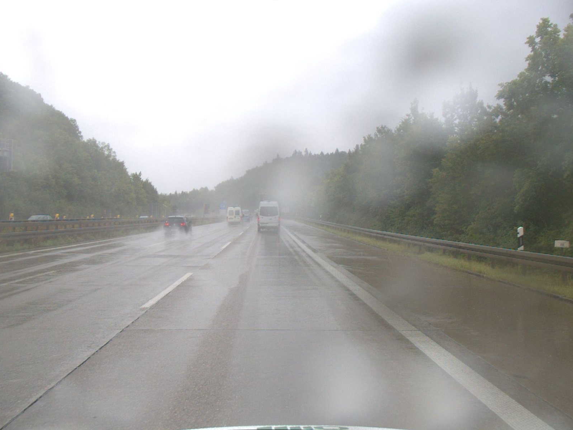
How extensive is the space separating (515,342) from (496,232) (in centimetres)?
2215

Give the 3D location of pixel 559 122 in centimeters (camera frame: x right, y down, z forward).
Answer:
(1011, -326, 2167)

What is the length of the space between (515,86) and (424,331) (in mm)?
16599

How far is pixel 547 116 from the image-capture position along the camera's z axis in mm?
27211

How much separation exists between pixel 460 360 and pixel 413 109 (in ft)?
154

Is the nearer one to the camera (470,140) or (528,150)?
(528,150)

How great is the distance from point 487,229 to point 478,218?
3.11 ft

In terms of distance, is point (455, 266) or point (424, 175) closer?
point (455, 266)

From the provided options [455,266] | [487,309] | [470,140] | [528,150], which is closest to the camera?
[487,309]

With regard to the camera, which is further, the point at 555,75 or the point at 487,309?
the point at 555,75

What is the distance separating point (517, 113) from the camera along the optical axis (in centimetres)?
2358

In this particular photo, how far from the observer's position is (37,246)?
85.5 feet

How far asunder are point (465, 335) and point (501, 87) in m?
17.1

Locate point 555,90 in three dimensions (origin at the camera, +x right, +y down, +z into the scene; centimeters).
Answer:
(978, -431, 2120)

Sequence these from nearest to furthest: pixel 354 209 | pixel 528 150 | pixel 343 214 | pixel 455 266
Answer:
pixel 455 266, pixel 528 150, pixel 354 209, pixel 343 214

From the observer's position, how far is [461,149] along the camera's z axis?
3004 centimetres

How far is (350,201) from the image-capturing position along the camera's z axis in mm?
71935

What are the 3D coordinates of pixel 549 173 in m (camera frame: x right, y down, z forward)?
(10.22, -1.54, 22.74)

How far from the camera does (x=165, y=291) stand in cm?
1164

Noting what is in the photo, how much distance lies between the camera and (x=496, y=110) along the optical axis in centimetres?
2642

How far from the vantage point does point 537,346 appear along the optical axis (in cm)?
699

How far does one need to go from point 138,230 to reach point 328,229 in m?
17.6

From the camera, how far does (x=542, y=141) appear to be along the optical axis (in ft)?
78.0
